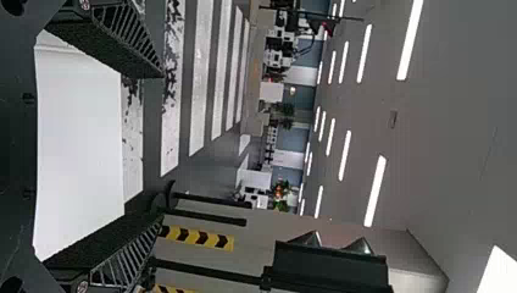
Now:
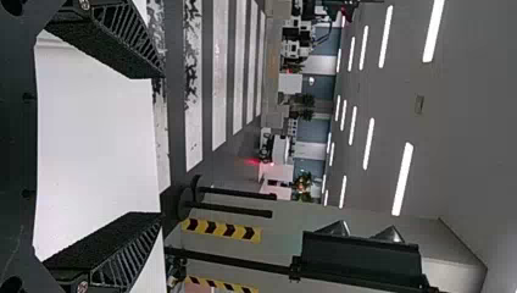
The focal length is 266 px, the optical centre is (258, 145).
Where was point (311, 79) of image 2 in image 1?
[292, 89]
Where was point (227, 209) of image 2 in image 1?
[201, 216]
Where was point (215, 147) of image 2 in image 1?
[192, 152]
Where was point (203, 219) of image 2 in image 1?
[175, 226]
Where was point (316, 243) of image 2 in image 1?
[287, 253]
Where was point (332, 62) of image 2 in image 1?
[313, 74]
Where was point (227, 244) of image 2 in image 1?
[199, 253]
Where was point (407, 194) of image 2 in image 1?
[379, 206]
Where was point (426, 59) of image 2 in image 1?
[400, 77]
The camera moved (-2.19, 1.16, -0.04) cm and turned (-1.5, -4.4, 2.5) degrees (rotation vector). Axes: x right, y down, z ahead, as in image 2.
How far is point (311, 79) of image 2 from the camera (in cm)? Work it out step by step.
Same point in image 1: (292, 89)
Lens distortion: small
Without the rotation = (292, 89) rotated by (1.5, 4.4, -2.5) degrees = (311, 79)
Disparity in x = 311 - 311 = 0 px, too small to triangulate
Depth: about 1123.6 cm
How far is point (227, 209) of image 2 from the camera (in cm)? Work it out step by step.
Same point in image 1: (201, 216)
Lens distortion: small
Without the rotation = (201, 216) rotated by (1.5, 4.4, -2.5) degrees = (225, 210)
Disparity in x = 225 - 227 = -2 px, too small to triangulate
Depth: about 249.3 cm
